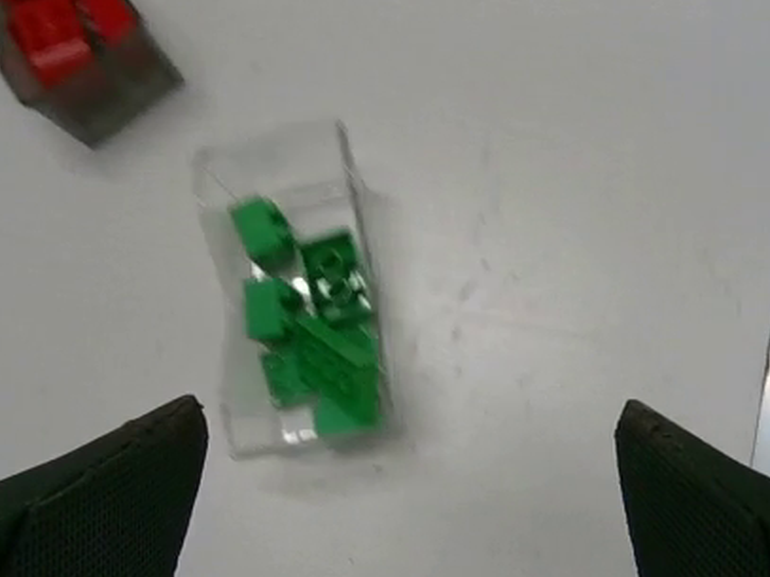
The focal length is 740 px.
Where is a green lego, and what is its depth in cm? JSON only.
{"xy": [263, 229], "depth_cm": 39.9}
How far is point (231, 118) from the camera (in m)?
0.453
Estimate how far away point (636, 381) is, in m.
0.400
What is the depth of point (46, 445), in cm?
42.2
